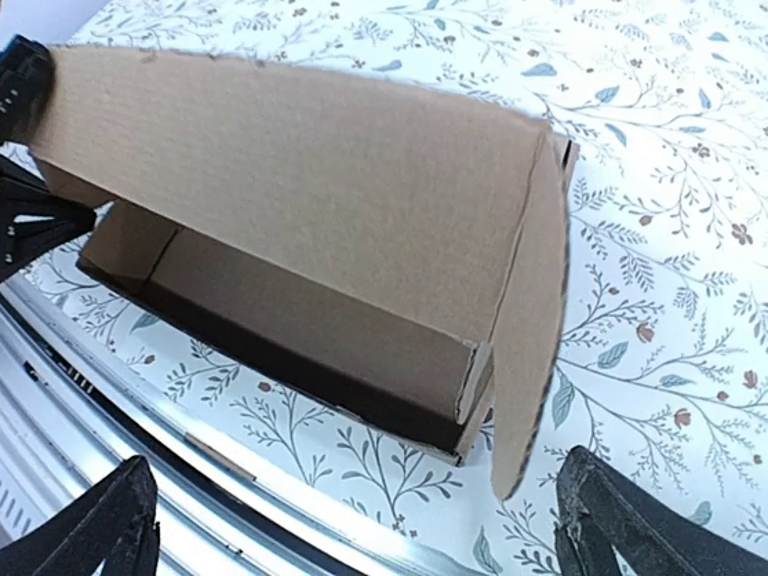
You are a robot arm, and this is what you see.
To center the box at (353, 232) on the tool axis, the gripper moves 0.0 centimeters to the left and 3.8 centimeters up.
Along the gripper's pointing direction, the box lies ahead of the fingertips by 5.1 centimeters.
The sheet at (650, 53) is positioned to the gripper's right.
Depth-wise, along the approach, the sheet lies in front of the fingers by 32.6 centimeters.
For the arm to point straight at the sheet, its up/down shift in the gripper's own frame is 10.0 centimeters up.
